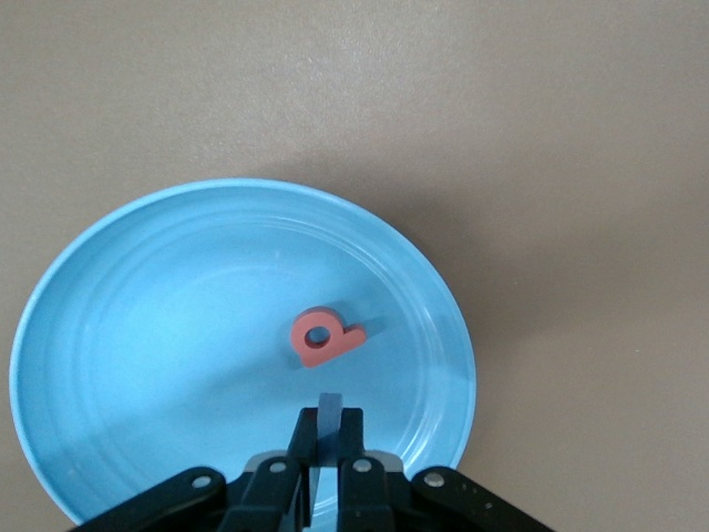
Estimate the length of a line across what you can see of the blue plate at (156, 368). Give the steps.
Actual size ≈ 18.4 cm
Edge pixels: (11, 370), (457, 305)
Apparent size = sqrt((457 - 11)^2 + (370 - 305)^2) = 451 px
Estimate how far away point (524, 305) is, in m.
0.216
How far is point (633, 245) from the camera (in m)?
0.212
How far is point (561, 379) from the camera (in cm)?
22.8
